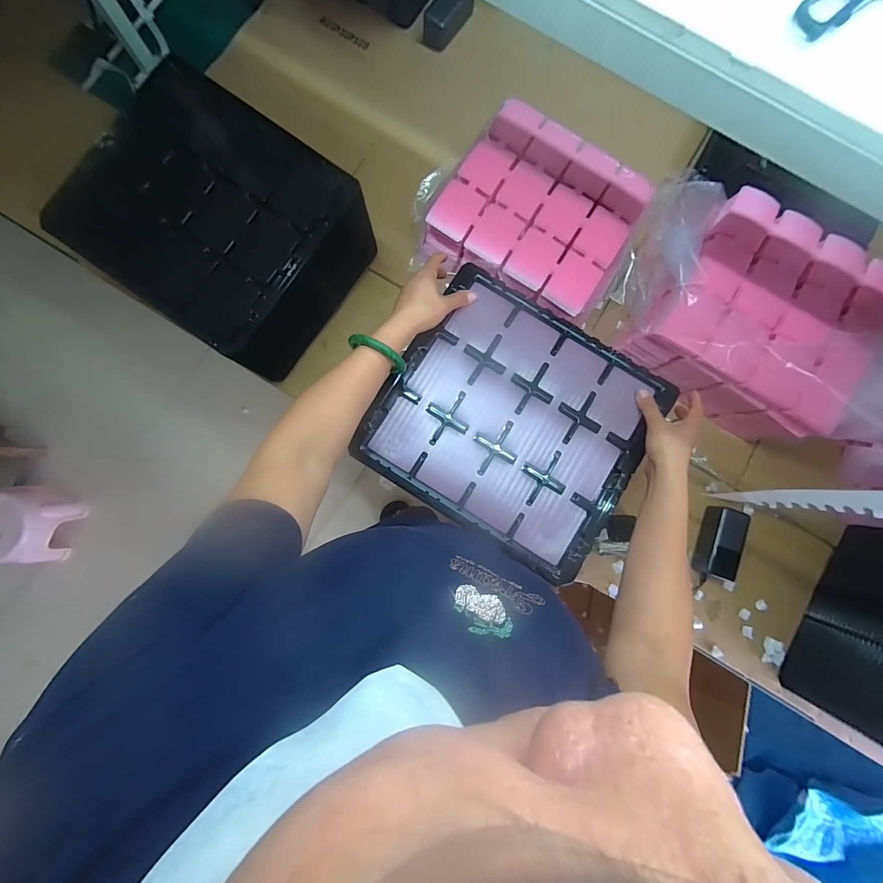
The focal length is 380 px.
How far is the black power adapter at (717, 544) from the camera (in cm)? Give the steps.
Endpoints: (725, 506), (705, 579)
Real size ≈ 14.2 cm
Apparent size = √((725 - 705)² + (579 - 506)²) = 76 px
Distance = focal length · real size / apparent size = 380 · 14.2 / 76 = 71.0 cm
